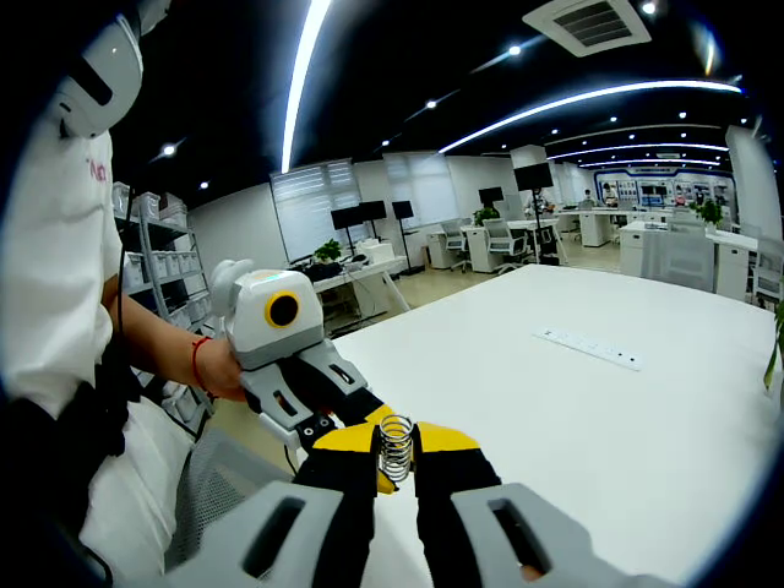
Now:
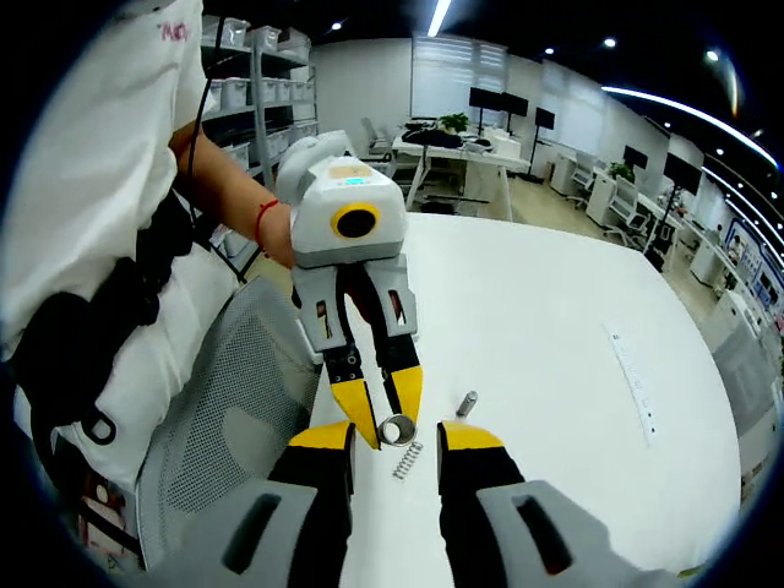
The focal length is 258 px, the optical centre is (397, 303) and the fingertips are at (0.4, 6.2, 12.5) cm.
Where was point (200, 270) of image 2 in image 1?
[155, 419]
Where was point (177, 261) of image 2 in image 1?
[131, 405]
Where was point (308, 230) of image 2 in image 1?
[247, 327]
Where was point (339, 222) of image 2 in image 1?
[271, 311]
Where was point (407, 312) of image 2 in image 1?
[352, 374]
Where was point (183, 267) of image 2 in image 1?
[138, 412]
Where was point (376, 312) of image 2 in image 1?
[327, 384]
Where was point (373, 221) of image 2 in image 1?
[296, 305]
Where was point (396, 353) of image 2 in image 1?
[360, 403]
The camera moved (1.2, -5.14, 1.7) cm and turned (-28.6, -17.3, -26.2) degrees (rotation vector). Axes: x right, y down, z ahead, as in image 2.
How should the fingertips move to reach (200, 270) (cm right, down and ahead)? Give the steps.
In image 1: (155, 419)
Lens distortion: too large to triangulate
Depth by eye: about 20.4 cm
Right of the camera: about -19.9 cm
Down from the camera: about -3.4 cm
Offset = (right, down, depth) - fingertips = (-19.9, -3.4, 20.4) - (0.4, 6.2, 12.5) = (-20.3, -9.6, 7.9) cm
Between the fingers? no
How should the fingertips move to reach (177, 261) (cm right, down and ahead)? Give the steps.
In image 1: (131, 405)
Lens distortion: too large to triangulate
Depth by eye: about 17.3 cm
Right of the camera: about -20.5 cm
Down from the camera: about -3.9 cm
Offset = (right, down, depth) - fingertips = (-20.5, -3.9, 17.3) - (0.4, 6.2, 12.5) = (-20.9, -10.1, 4.8) cm
Between the fingers? no
